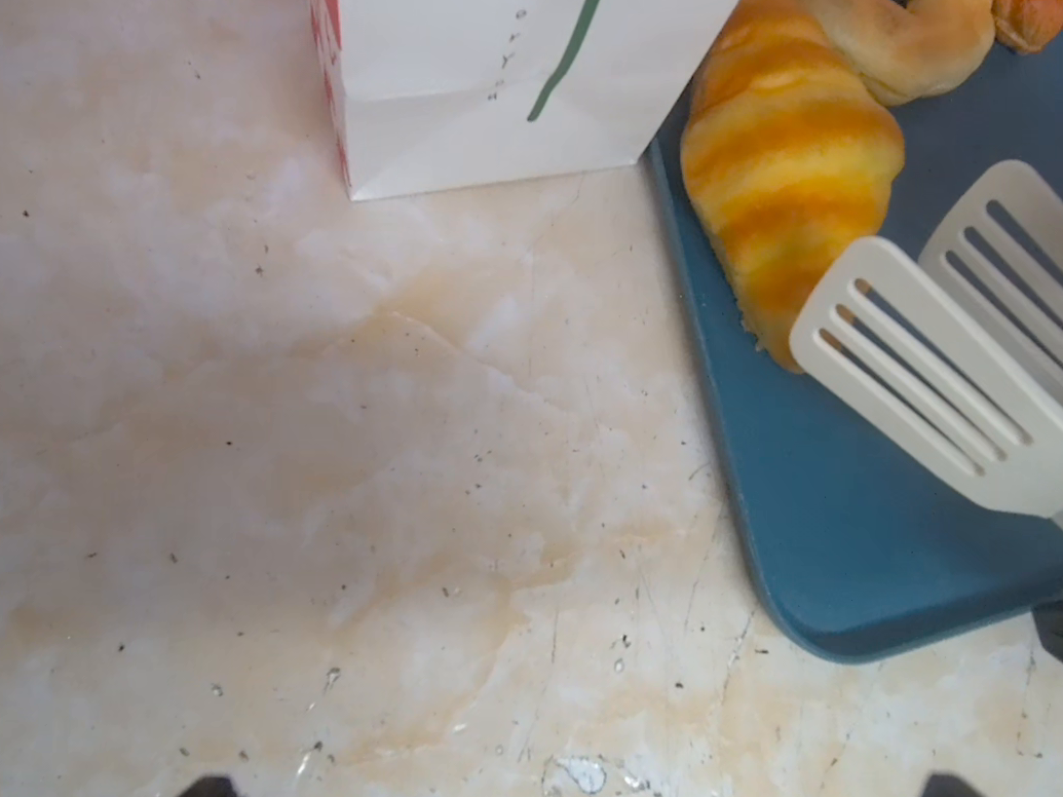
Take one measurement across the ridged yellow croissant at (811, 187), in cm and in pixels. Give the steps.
Actual size ≈ 7.6 cm
Endpoints: (689, 118), (881, 226)
Size in the image = √((881 - 689)² + (226 - 118)²) = 220 px
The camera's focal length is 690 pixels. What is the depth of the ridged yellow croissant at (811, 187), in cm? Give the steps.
Distance from the camera = focal length · actual size / size in the image = 690 · 7.6 / 220 = 23.8 cm
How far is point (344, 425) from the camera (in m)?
0.224
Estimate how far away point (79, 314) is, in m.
0.209
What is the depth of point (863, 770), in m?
0.249
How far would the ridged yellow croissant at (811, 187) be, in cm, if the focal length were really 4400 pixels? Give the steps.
Distance from the camera = focal length · actual size / size in the image = 4400 · 7.6 / 220 = 152.0 cm
